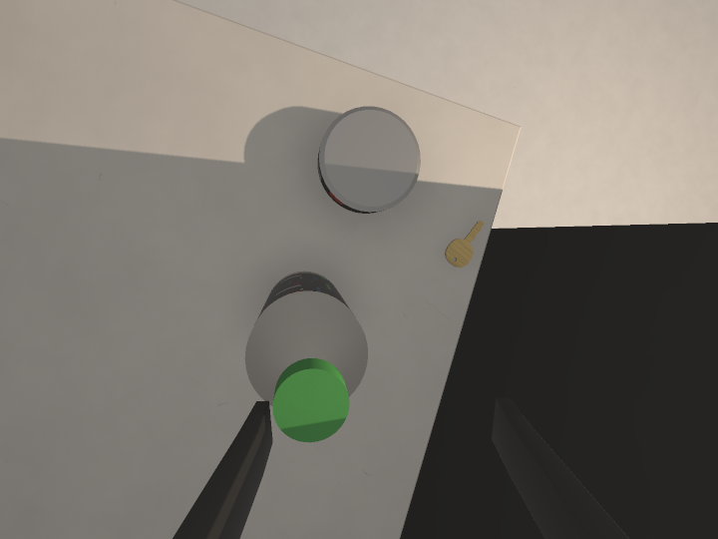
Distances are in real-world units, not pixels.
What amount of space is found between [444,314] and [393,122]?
18.2cm

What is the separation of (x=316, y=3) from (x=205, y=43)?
1.095 m

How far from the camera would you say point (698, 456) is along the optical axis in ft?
1.530

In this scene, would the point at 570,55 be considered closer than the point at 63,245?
No

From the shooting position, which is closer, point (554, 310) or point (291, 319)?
point (291, 319)

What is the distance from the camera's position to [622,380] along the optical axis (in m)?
0.590

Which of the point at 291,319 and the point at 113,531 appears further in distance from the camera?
the point at 113,531

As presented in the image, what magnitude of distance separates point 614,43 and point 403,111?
58.92 inches

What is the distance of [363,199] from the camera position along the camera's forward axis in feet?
1.026

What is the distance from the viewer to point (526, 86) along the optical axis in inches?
52.36

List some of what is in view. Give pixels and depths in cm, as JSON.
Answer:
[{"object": "key", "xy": [462, 248], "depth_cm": 36.4}, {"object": "bottle", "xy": [299, 336], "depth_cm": 18.1}, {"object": "can", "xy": [368, 160], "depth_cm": 31.1}]

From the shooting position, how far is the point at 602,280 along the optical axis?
2.222 feet

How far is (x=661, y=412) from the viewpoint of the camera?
52.2cm

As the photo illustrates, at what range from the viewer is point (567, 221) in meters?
1.402

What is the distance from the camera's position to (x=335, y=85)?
33.5 centimetres

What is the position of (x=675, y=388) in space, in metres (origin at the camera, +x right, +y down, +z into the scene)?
(0.424, 0.159, 0.512)

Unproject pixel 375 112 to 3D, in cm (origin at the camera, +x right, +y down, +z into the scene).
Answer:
(1.3, -12.6, 30.8)

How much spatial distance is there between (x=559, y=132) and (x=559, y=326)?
0.919 metres
